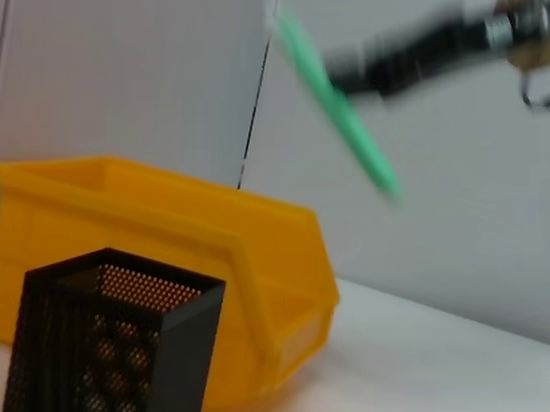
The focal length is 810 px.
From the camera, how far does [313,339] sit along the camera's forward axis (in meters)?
0.57

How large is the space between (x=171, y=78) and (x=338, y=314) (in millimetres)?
273

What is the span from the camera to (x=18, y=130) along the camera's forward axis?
59.9 centimetres

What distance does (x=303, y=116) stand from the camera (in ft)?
3.00

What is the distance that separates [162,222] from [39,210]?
0.288 ft

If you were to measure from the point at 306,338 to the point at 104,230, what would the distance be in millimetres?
154

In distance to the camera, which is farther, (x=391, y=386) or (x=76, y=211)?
(x=391, y=386)

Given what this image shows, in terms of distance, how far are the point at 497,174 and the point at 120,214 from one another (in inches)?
18.44

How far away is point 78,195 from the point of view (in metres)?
0.51

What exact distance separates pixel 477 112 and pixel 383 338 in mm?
269

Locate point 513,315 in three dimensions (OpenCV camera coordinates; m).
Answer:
(0.250, 0.115, 0.850)

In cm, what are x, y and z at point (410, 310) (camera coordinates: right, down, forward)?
(14.0, 10.8, 83.9)

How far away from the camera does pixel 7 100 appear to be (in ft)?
1.91

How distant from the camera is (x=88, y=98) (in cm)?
66.0

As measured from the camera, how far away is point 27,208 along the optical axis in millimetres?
530

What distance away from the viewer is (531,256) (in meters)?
0.84

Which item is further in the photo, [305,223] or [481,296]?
[481,296]

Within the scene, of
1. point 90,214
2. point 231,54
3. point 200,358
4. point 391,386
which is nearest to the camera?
point 200,358

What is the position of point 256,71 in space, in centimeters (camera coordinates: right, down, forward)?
(-2.1, -15.3, 91.9)

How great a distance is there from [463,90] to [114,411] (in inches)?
23.16

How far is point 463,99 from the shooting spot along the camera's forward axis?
0.84 metres

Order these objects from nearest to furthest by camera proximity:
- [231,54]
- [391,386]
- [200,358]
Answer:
1. [200,358]
2. [391,386]
3. [231,54]

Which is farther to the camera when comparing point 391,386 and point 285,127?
point 285,127
